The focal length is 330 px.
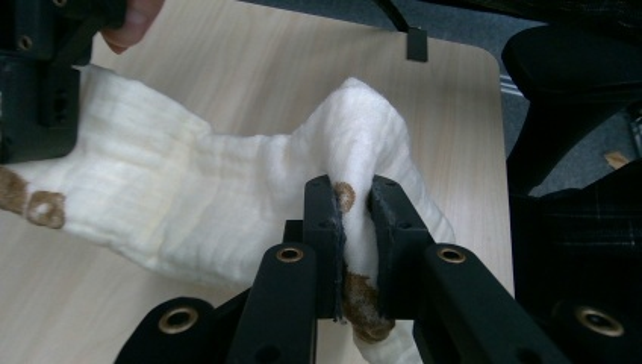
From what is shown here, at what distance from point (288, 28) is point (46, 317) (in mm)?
307

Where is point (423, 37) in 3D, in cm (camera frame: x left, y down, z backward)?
(-10.5, -14.9, -33.7)

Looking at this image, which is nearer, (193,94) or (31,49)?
(31,49)

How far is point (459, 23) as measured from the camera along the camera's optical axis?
1.45 m

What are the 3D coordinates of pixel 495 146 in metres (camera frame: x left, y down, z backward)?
(-0.149, -0.031, -0.279)

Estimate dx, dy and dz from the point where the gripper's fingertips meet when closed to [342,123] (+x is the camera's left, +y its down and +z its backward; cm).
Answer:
(0.2, -2.8, -0.4)

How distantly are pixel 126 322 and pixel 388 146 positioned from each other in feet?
0.62

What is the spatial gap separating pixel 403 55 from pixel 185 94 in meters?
0.21

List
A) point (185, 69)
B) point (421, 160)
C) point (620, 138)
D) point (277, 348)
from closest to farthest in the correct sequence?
point (277, 348)
point (421, 160)
point (185, 69)
point (620, 138)

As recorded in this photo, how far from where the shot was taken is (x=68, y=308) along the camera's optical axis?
20.0 centimetres

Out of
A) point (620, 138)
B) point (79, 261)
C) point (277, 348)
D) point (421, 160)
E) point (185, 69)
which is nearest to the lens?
point (277, 348)

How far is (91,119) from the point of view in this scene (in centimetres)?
12.1

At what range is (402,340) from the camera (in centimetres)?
8.8

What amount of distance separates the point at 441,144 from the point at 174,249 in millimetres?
224

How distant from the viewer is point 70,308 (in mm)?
200

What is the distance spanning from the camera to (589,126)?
1.281 feet

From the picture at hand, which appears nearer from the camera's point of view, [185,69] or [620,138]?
[185,69]

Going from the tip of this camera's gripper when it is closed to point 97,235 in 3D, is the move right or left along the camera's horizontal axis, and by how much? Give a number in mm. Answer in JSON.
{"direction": "left", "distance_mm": 100}

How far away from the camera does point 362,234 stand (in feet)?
0.31

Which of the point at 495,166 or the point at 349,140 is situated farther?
the point at 495,166

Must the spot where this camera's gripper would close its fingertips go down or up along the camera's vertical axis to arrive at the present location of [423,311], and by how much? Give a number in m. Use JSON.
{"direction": "down", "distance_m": 0.022}

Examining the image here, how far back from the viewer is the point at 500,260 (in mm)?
232

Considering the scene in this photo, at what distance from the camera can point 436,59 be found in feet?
1.07

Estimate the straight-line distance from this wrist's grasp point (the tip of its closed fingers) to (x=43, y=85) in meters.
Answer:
0.12

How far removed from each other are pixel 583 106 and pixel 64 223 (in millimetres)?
465

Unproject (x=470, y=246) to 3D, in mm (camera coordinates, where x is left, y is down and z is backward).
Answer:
(-107, 46, -236)

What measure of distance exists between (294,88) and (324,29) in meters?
0.09
